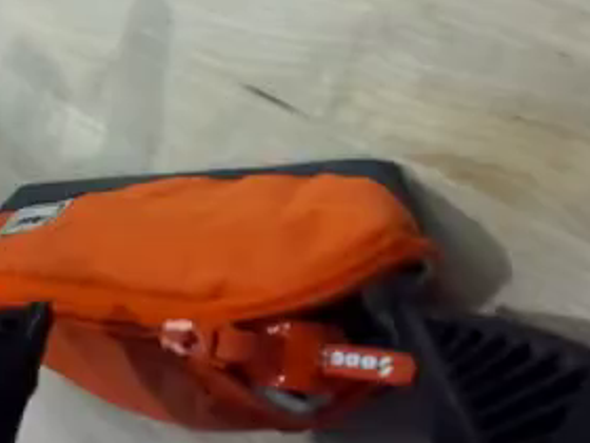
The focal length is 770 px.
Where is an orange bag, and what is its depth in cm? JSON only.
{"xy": [188, 266], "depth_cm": 22.1}
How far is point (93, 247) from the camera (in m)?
0.247
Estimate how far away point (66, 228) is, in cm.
26.4
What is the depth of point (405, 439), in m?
0.255
